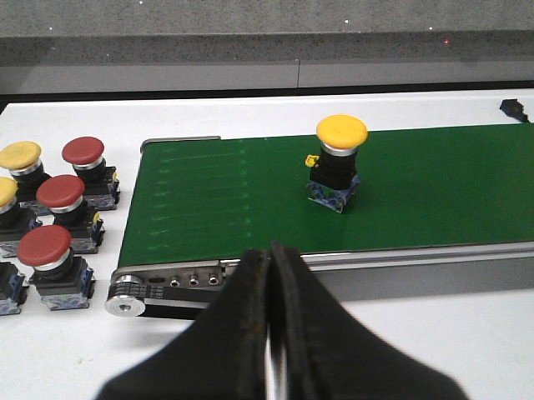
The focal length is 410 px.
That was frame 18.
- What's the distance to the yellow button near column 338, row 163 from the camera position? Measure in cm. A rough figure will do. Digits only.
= 31
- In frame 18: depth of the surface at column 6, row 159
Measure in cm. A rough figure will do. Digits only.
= 38
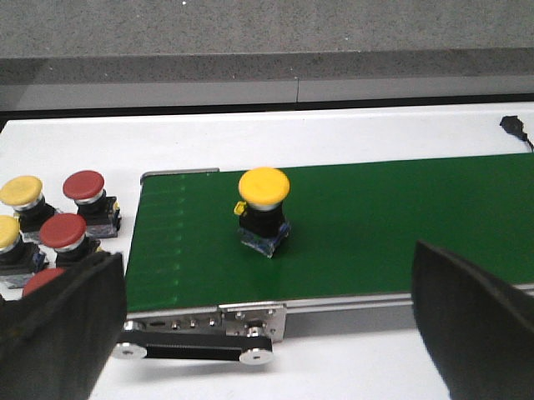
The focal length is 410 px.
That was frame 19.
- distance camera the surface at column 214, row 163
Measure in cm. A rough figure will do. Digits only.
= 52
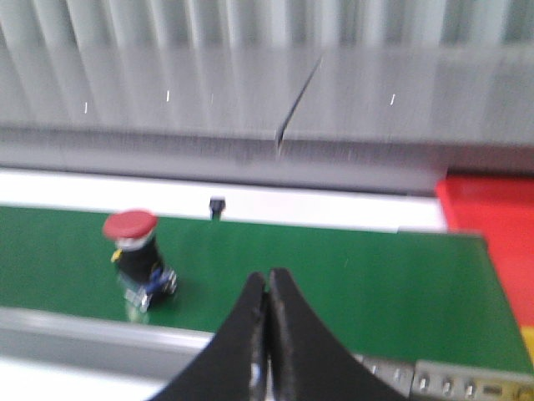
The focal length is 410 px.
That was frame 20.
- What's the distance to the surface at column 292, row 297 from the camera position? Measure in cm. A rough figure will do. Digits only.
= 10
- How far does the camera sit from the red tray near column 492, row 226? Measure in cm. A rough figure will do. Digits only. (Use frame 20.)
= 51
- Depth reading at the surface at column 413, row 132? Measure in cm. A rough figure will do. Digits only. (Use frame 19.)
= 56
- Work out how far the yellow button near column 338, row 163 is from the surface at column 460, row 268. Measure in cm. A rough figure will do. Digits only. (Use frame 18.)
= 17
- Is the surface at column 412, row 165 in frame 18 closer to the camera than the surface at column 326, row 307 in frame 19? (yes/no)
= no
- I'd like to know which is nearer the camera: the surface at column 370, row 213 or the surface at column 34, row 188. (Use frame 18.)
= surface at column 370, row 213
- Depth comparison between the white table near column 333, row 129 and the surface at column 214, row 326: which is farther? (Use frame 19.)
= white table near column 333, row 129
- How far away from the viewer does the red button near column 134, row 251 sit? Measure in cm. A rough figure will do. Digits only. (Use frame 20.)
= 30
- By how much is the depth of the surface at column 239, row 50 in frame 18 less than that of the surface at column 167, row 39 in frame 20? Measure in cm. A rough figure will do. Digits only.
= 61
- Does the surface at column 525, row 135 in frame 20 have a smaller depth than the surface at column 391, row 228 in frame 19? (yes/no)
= no
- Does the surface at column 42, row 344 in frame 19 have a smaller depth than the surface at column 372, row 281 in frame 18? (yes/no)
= yes
